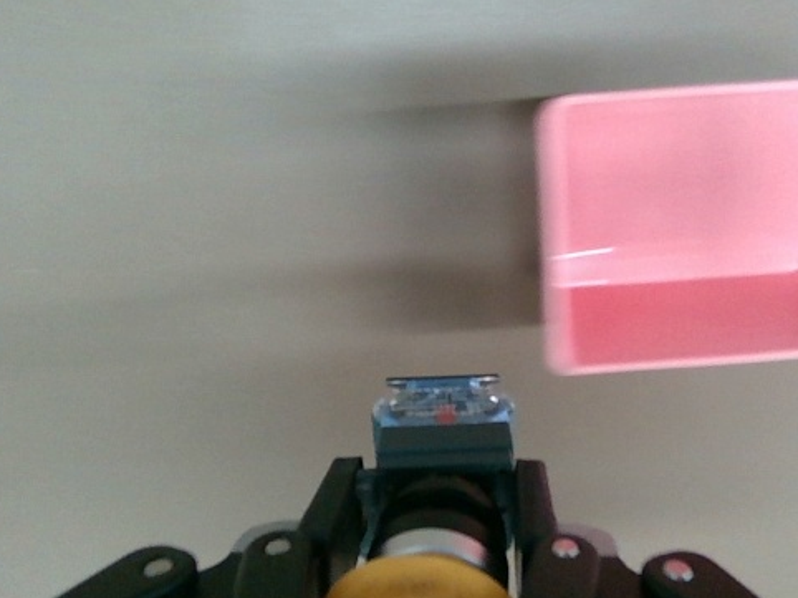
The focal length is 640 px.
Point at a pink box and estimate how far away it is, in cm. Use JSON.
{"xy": [729, 222], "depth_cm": 31.3}
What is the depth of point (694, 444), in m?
0.357
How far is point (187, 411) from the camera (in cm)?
33.9
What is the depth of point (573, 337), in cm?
28.2
